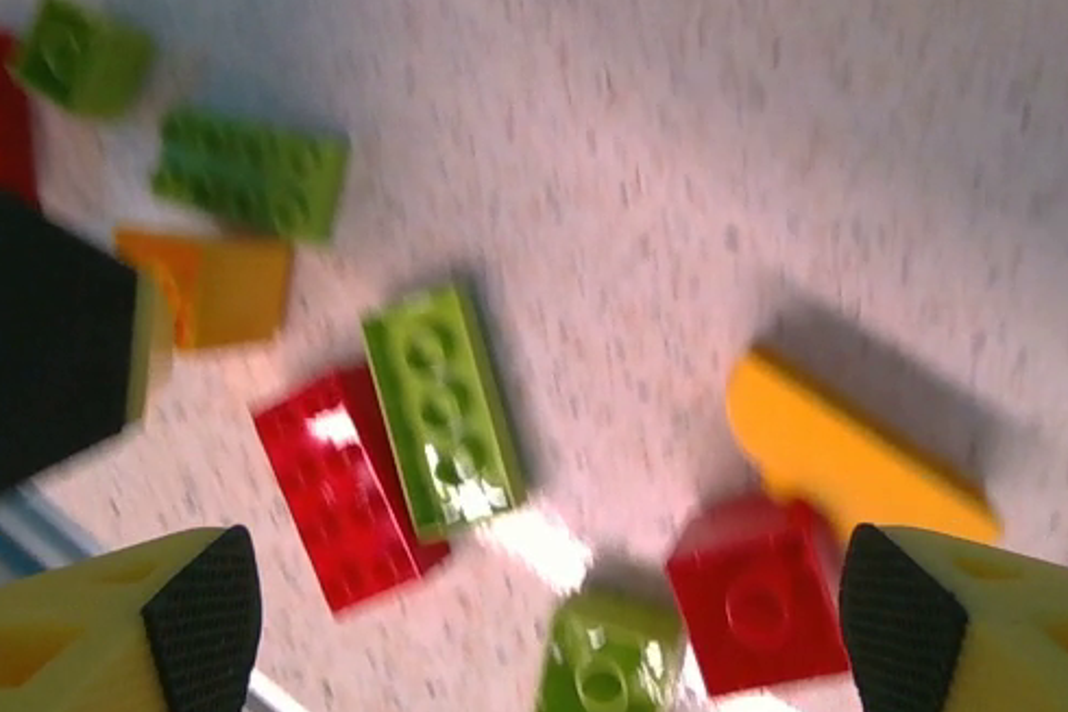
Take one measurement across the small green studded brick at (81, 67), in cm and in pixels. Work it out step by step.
True size ≈ 3.1 cm
Edges: (64, 105), (104, 16)
Size in the image = sqrt((104 - 64)^2 + (105 - 16)^2) = 98 px
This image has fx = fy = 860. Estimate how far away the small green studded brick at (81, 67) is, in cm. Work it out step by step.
Distance = focal length * true size / size in the image = 860 * 3.1 / 98 = 27.2 cm
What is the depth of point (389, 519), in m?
0.23
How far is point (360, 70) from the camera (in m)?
0.26
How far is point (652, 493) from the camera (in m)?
0.23
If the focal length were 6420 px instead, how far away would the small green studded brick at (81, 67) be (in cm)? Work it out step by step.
Distance = focal length * true size / size in the image = 6420 * 3.1 / 98 = 203.1 cm
